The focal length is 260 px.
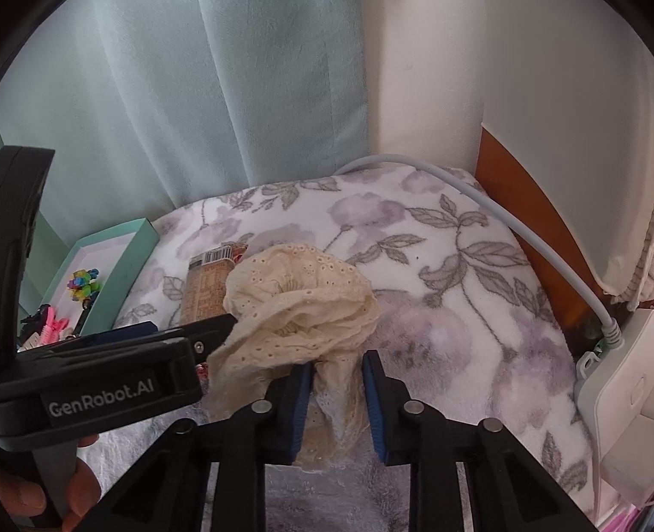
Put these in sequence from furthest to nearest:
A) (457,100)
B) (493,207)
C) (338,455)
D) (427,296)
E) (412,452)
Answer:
1. (457,100)
2. (427,296)
3. (493,207)
4. (338,455)
5. (412,452)

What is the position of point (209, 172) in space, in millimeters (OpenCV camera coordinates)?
(-126, -102, 250)

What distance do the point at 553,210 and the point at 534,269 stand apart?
1.89 inches

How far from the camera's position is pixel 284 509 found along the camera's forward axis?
0.083 metres

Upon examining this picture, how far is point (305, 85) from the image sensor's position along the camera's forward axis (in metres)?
0.183

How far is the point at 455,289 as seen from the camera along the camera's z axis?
0.148 m

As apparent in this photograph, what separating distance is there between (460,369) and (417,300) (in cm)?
4.8

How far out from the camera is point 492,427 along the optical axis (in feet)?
0.185

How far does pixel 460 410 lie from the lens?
0.334 ft

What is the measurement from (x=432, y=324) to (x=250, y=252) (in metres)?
0.146

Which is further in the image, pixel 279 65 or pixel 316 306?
pixel 279 65

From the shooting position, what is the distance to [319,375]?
10.0cm

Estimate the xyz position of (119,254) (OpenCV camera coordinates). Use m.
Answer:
(-0.268, -0.022, 0.261)

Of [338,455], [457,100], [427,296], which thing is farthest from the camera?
[457,100]

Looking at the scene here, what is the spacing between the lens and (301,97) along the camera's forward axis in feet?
0.629

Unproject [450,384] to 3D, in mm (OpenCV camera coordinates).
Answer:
(62, 59, 112)

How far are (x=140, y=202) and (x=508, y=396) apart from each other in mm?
397

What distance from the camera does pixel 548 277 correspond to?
130 mm

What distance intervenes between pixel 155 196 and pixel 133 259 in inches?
3.53

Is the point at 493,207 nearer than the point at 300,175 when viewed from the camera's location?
Yes

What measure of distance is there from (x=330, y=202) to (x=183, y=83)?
0.180m

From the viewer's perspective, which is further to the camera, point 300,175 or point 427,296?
point 300,175

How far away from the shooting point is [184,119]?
19.6cm
